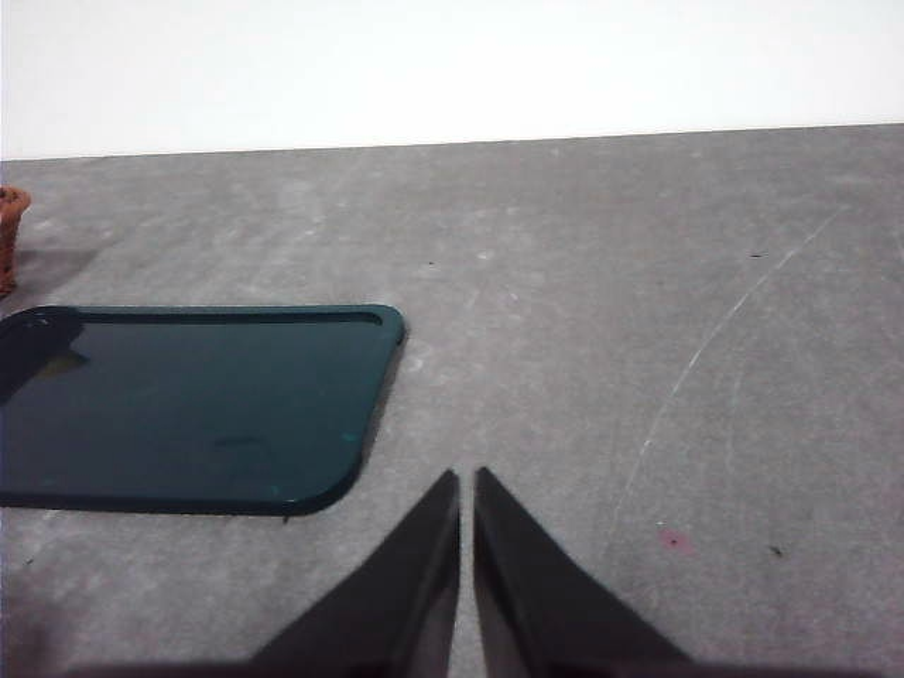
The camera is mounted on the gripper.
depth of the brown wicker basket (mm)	444
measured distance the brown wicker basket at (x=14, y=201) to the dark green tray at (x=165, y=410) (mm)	234
